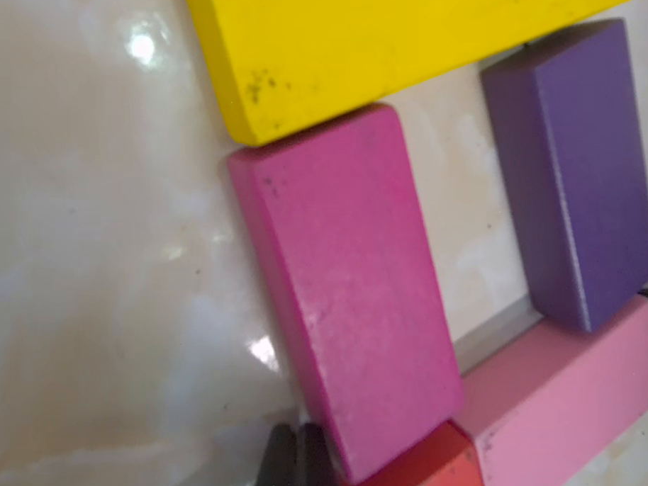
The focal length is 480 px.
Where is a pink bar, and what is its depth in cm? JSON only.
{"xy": [326, 192], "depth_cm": 7.6}
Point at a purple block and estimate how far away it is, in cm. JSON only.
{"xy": [557, 92], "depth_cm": 9.4}
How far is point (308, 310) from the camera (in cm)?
7.8
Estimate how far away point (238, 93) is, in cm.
6.9
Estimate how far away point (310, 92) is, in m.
0.072
